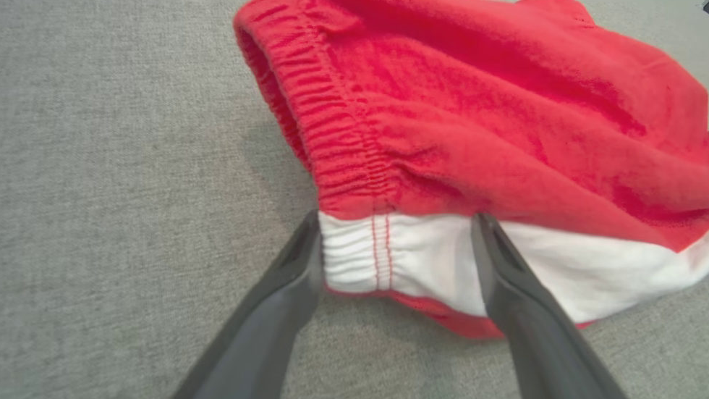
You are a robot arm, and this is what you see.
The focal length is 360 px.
Okay, the surface at <367, 182> versus the surface at <158, 241>: which one's closer to the camera? The surface at <367, 182>.
Compare the surface at <379, 132> with the surface at <689, 376>: which one is closer to the camera? The surface at <379, 132>.
So how far away from us is the surface at <613, 286> in this picture? Roughly is fine. Don't use digits. Eleven centimetres.
What's the distance from my viewpoint to the surface at <389, 61>? Roughly is fine. Don't use digits. Twelve centimetres.
How far apart, point to point, are the surface at <689, 376> and the surface at <389, 61>? Roughly is fine. Don't use digits. Eighteen centimetres.
